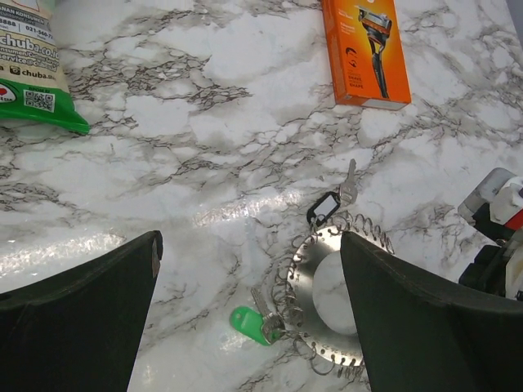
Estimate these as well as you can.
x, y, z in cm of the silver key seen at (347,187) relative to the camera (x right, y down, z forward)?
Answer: (9.6, -1.4, 36.6)
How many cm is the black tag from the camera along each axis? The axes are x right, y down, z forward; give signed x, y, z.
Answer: (7.0, 0.5, 34.9)
